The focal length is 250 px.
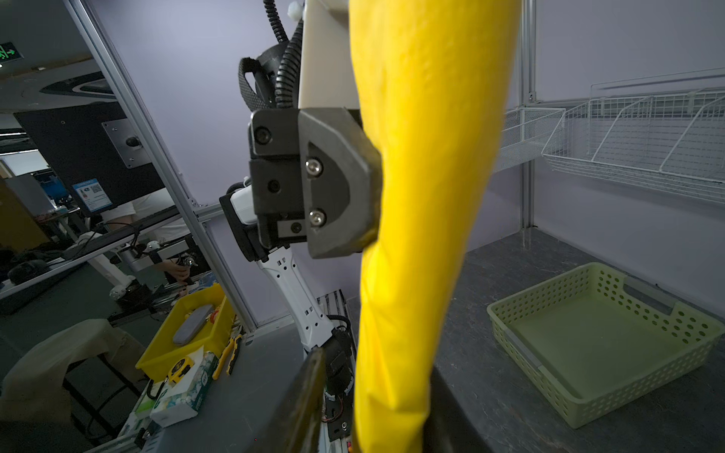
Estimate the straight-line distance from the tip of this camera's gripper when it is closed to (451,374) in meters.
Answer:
0.543

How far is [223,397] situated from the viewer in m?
0.622

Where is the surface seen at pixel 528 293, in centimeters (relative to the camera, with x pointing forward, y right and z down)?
(56.6, 36.2, 15.6)

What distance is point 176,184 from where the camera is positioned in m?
0.633

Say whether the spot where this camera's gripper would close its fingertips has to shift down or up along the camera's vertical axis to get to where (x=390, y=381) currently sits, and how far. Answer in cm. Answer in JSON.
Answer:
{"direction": "up", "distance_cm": 1.8}

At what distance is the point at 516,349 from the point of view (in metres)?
0.498

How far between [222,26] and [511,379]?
0.933 meters

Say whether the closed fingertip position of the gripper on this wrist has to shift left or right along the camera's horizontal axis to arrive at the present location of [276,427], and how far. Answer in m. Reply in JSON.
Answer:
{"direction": "left", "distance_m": 0.020}

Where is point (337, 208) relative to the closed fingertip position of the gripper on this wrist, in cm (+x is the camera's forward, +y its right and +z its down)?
(2.2, -1.2, -5.4)

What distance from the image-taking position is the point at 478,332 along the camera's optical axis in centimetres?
60.3

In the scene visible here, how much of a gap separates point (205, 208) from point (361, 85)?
737mm

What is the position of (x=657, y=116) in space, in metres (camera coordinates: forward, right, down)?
(0.517, 0.595, -0.195)

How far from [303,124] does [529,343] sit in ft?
2.116

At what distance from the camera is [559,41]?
2.173 feet

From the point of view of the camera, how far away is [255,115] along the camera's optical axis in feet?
0.381

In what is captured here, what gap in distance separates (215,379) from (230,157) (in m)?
0.551

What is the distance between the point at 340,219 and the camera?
10.0 cm

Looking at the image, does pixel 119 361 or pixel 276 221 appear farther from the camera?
pixel 119 361

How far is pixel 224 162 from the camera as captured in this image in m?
0.664

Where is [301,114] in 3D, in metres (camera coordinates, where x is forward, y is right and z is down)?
(0.111, -0.028, -0.043)

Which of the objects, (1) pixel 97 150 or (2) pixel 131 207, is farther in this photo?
(2) pixel 131 207

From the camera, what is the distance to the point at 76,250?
623 mm

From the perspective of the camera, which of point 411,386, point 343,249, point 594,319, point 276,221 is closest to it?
point 411,386

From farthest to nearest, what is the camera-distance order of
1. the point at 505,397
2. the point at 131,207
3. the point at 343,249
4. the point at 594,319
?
the point at 131,207, the point at 594,319, the point at 505,397, the point at 343,249

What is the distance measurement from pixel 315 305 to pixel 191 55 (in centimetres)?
59.3

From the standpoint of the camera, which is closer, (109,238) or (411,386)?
(411,386)

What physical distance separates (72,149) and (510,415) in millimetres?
1061
